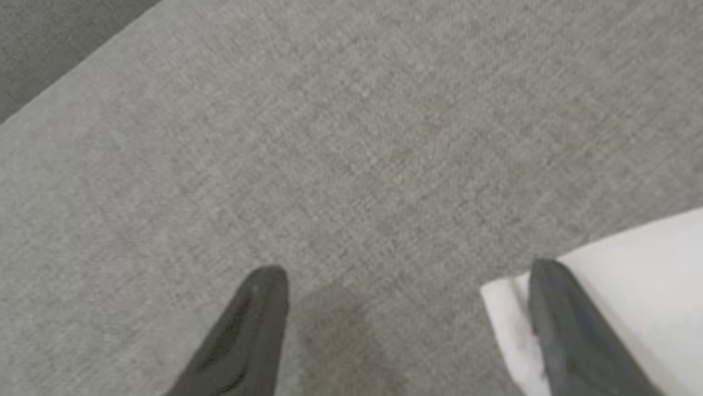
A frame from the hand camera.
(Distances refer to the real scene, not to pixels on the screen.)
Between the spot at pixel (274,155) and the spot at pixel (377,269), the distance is 33 mm.
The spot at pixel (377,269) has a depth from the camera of 106 mm.
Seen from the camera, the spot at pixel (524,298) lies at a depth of 96 mm.
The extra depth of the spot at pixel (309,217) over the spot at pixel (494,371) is 21 mm.
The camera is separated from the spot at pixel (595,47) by 110 mm.
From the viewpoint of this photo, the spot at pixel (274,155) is 123 mm away.
